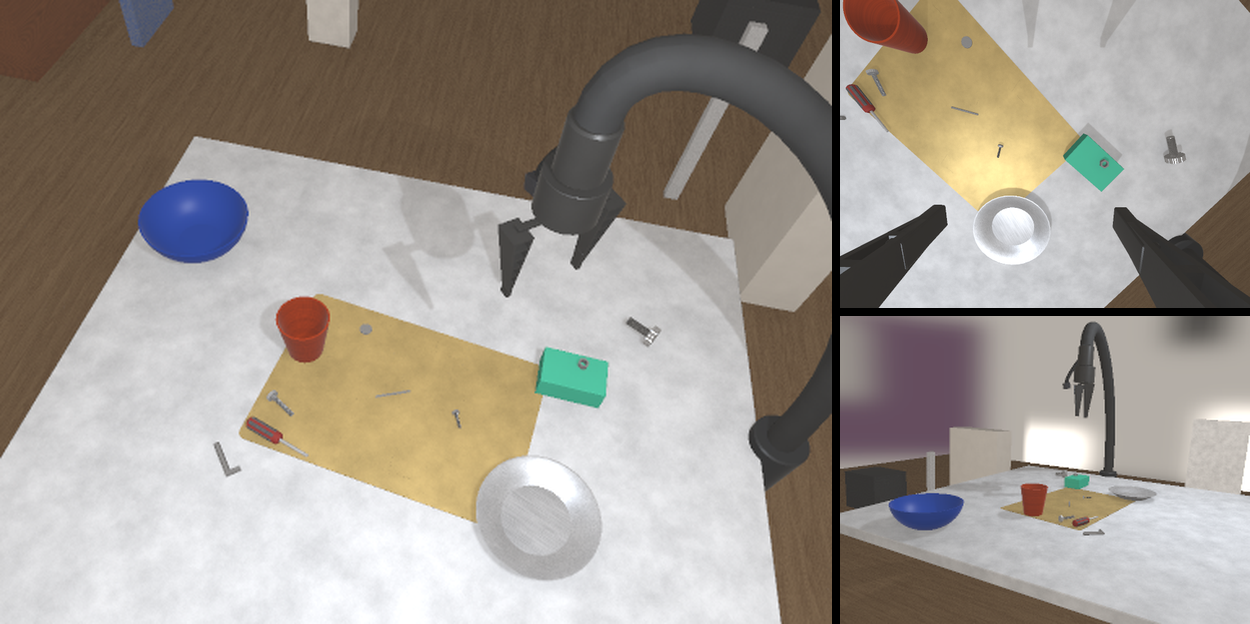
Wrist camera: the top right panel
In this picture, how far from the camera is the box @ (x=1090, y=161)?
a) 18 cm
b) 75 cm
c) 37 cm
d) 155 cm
c
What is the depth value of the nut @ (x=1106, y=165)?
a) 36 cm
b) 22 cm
a
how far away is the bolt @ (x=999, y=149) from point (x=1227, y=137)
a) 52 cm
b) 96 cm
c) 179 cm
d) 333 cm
a
